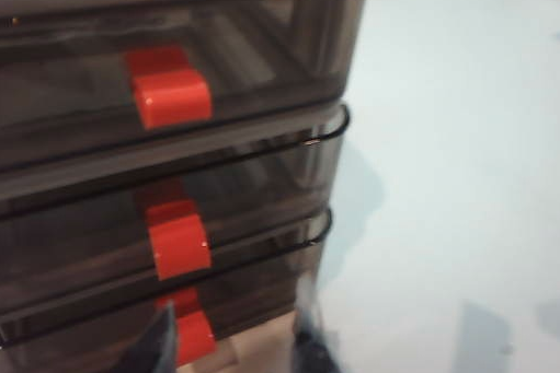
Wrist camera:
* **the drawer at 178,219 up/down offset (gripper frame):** down: 21 mm
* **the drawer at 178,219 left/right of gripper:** left
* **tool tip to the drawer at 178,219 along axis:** 56 mm
